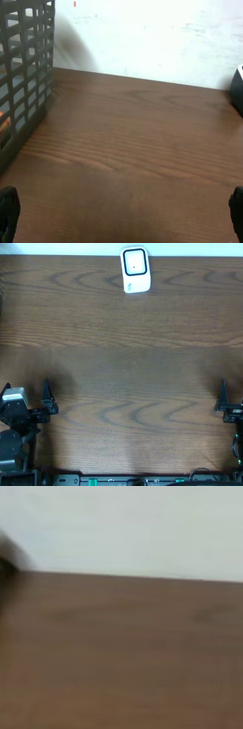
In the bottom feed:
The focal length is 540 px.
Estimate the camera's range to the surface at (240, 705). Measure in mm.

399 mm.

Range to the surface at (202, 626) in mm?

518 mm.

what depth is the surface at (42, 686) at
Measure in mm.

438 mm.

